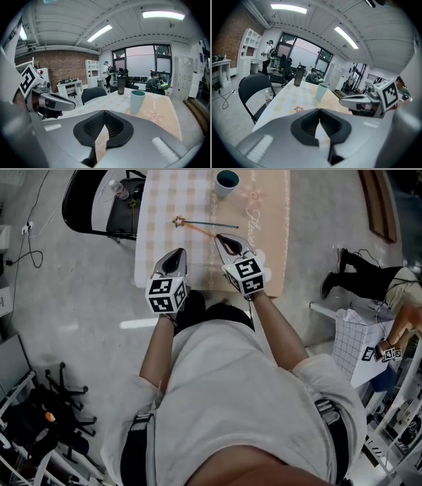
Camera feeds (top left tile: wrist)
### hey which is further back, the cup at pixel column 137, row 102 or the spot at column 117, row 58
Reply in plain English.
The spot at column 117, row 58, by depth.

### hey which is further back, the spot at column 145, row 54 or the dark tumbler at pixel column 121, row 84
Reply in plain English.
The spot at column 145, row 54, by depth.

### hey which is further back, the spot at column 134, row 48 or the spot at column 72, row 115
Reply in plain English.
The spot at column 134, row 48, by depth.

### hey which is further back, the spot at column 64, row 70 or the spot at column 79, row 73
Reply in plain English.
The spot at column 79, row 73, by depth.

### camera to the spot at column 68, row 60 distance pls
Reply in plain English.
It's about 2.14 m away.

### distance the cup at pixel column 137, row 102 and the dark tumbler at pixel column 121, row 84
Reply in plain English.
Roughly 0.28 m in a straight line.

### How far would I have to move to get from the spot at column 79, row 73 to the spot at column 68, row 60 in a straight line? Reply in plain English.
About 0.92 m apart.

